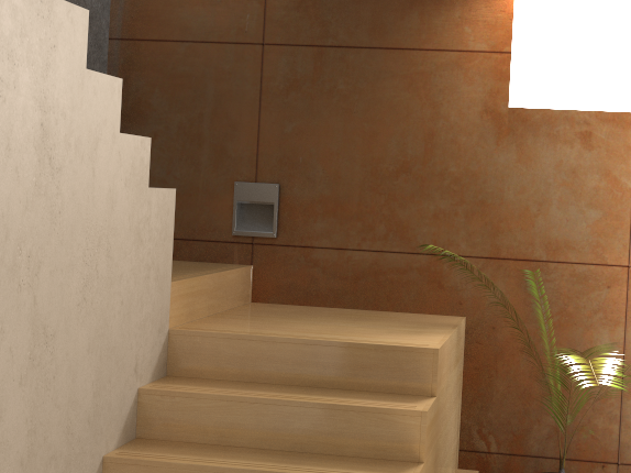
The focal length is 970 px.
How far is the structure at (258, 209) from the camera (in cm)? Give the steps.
Edge pixels: (255, 182), (255, 236)
Actual size ≈ 26.3 cm
Size in the image = 236 - 182 = 54 px
Depth = focal length · actual size / size in the image = 970 · 26.3 / 54 = 472.4 cm
